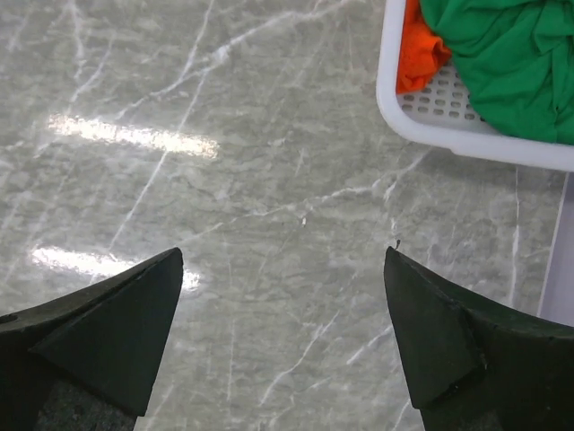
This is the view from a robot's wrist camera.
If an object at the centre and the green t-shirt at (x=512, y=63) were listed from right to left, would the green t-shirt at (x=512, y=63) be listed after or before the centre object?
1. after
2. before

2

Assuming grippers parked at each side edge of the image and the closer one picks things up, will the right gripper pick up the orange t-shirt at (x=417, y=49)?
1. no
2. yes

2

